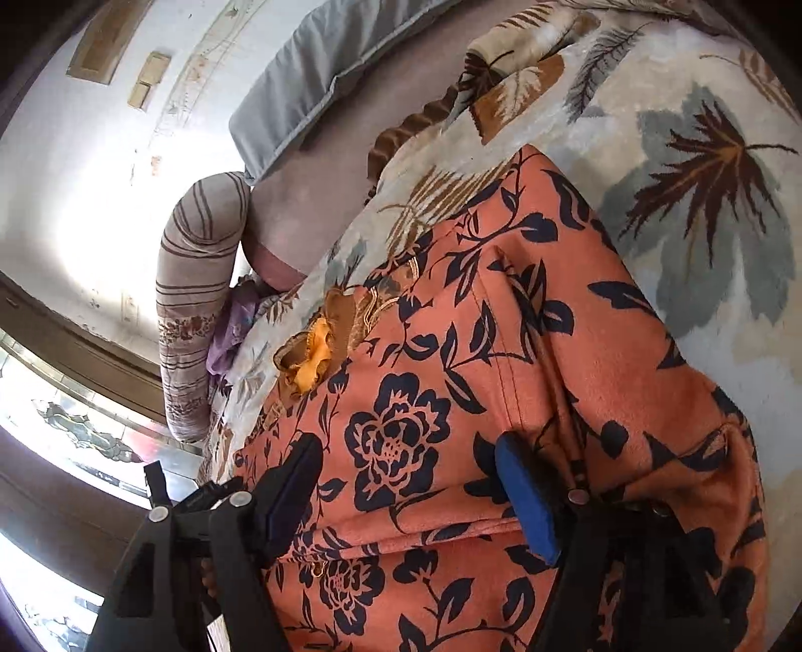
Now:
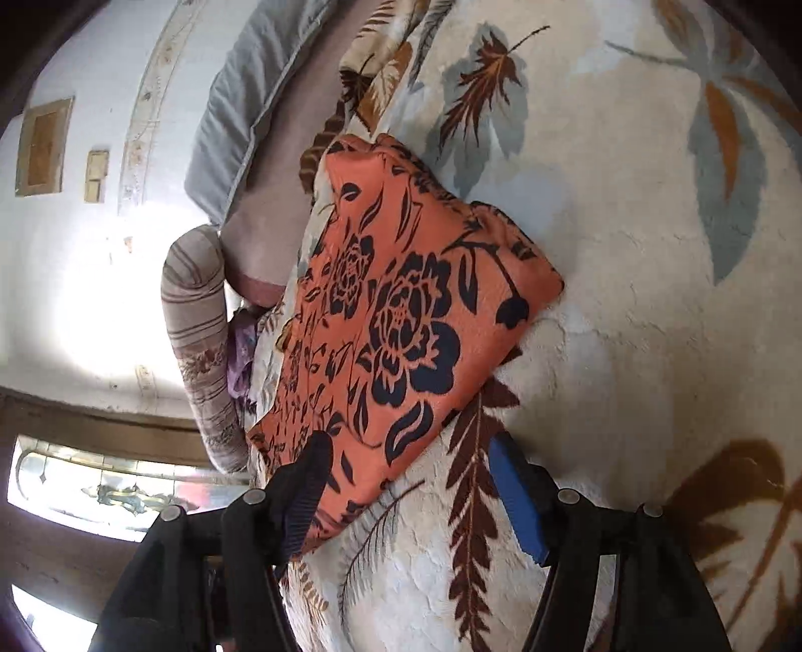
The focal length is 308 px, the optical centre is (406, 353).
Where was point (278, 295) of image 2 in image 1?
[295, 282]
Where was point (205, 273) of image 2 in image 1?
[219, 230]
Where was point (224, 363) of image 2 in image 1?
[209, 335]
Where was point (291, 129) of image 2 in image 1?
[379, 98]
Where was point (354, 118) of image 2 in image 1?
[465, 113]
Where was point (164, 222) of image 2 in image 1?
[199, 155]
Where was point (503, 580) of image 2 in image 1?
out of view
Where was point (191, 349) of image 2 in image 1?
[176, 311]
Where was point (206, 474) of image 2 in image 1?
[160, 430]
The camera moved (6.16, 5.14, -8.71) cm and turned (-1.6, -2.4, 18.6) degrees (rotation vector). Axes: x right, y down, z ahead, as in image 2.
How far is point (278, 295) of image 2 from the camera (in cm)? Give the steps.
Match in image 1: (295, 282)
Lens distortion: too large to triangulate
Depth ≈ 62.8 cm
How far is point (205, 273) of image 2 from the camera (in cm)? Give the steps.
Match in image 1: (219, 230)
Lens distortion: too large to triangulate
Depth ≈ 48.2 cm
